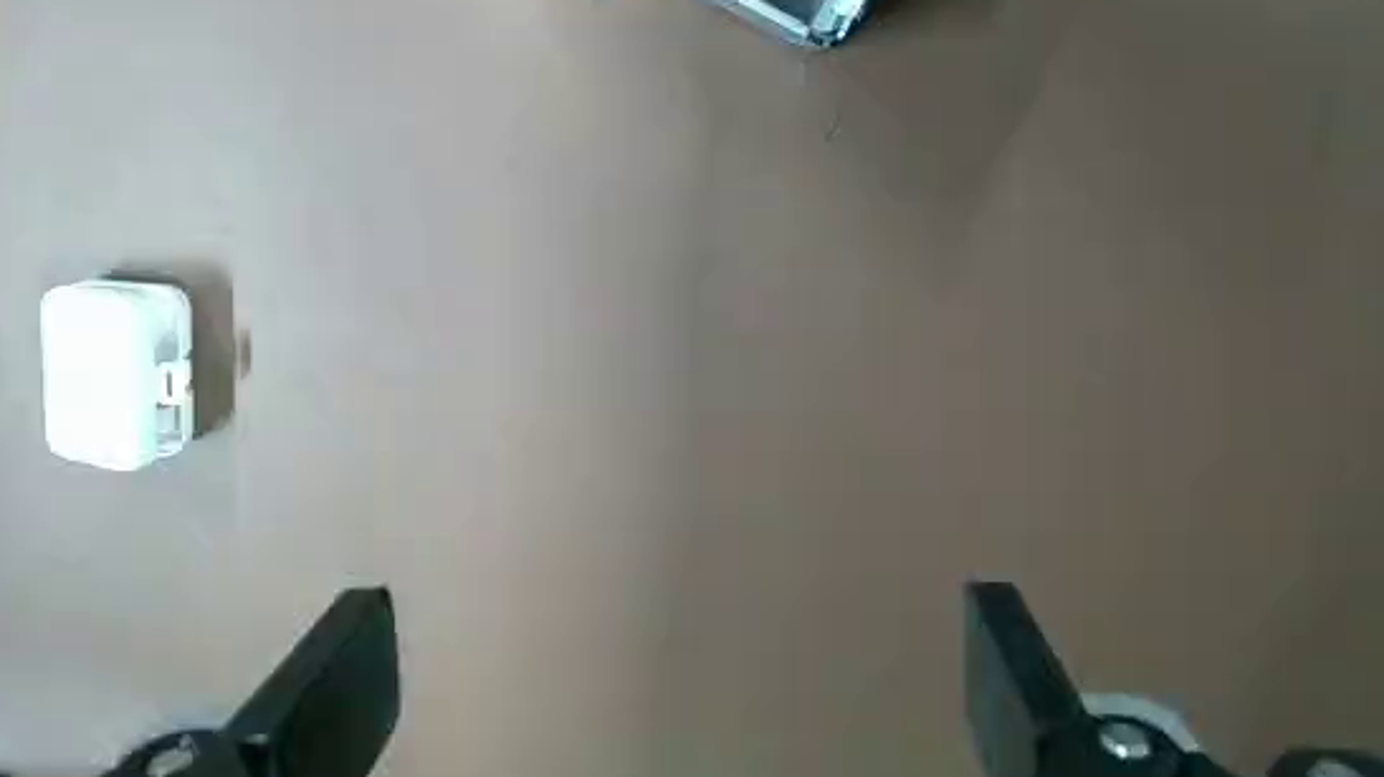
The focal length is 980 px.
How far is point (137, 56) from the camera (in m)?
0.595
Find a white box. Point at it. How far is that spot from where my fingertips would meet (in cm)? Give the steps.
Where the fingertips would meet: at (688, 595), depth ≈ 15.6 cm
White box: at (115, 370), depth ≈ 58.0 cm
Ahead = object depth - fingertip depth = 58.0 - 15.6 = 42.4 cm
Right of the fingertips ≈ -36.6 cm
Down from the fingertips ≈ 1.6 cm
Total distance = √(ahead² + right² + down²) = √(42.4² + (-36.6)² + 1.6²) = 56.0 cm
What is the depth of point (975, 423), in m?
0.628
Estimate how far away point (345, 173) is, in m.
0.605
